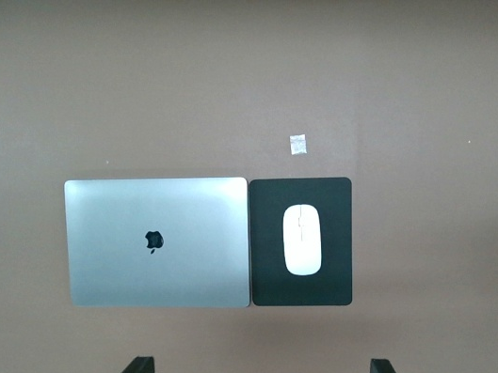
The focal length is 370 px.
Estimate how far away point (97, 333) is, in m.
0.621
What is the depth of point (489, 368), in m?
0.588
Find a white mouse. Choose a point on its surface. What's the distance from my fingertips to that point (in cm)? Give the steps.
Where the fingertips would meet: at (263, 367), depth ≈ 16.4 cm
White mouse: at (300, 218), depth ≈ 58.3 cm
Ahead = object depth - fingertip depth = 58.3 - 16.4 = 41.9 cm
Right of the fingertips ≈ 3.3 cm
Down from the fingertips ≈ -8.0 cm
Straight-line distance = √(ahead² + right² + down²) = √(41.9² + 3.3² + (-8.0)²) = 42.8 cm
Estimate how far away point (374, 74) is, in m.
0.560
